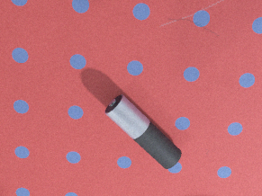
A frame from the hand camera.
| distance from camera to the battery near (143, 131) | 19.9 centimeters |
| distance from camera to the surface at (120, 169) | 22.7 centimeters |
| the surface at (52, 187) camera depth | 23.5 centimeters |
| camera-to-surface at (28, 99) distance | 20.8 centimeters |
| spatial distance the surface at (52, 187) to the battery near (143, 131) | 7.8 centimeters |
| camera-to-surface at (40, 78) distance | 20.2 centimeters |
| estimated depth of the surface at (212, 156) | 22.0 centimeters |
